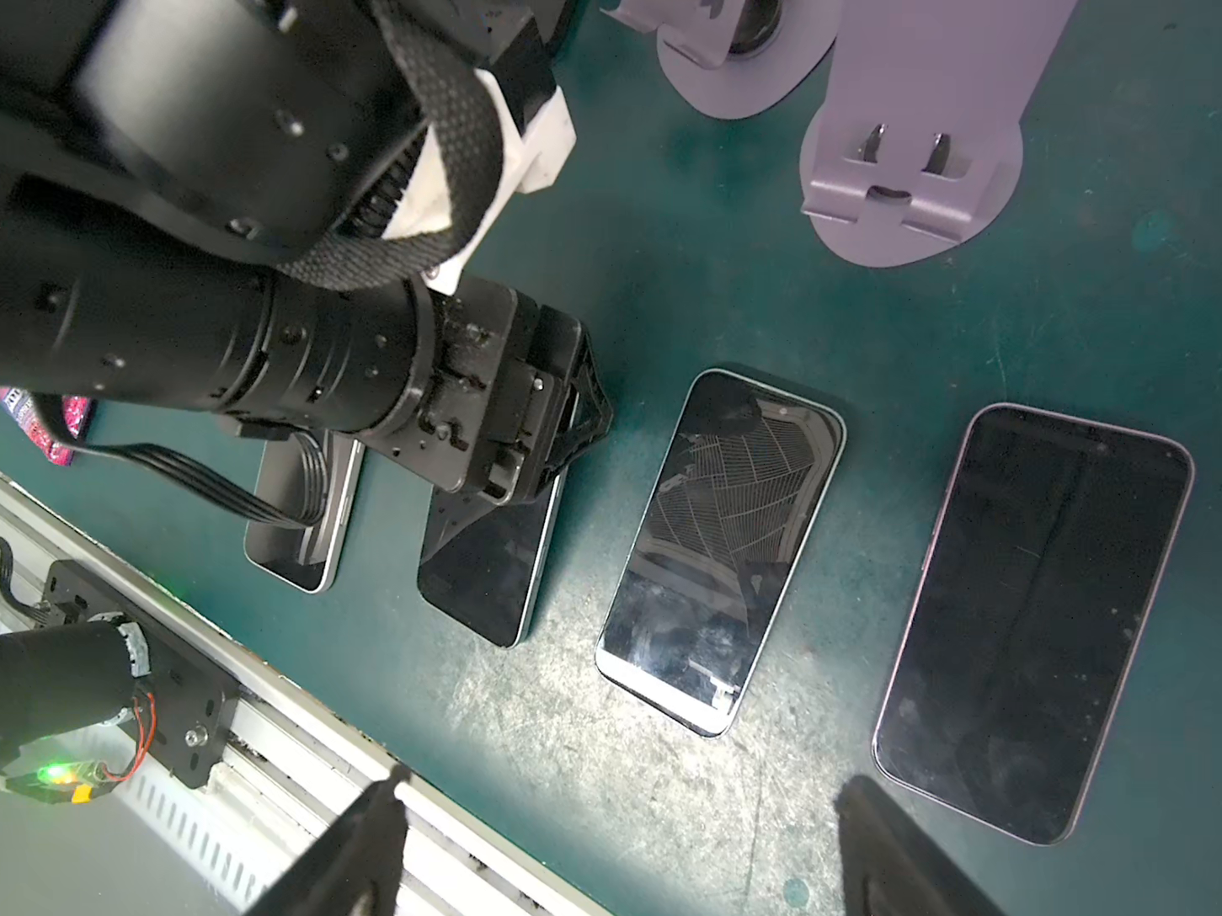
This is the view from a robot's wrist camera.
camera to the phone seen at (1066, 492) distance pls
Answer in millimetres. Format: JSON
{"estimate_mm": 212}
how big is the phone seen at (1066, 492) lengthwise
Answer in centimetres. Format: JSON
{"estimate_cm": 14.7}
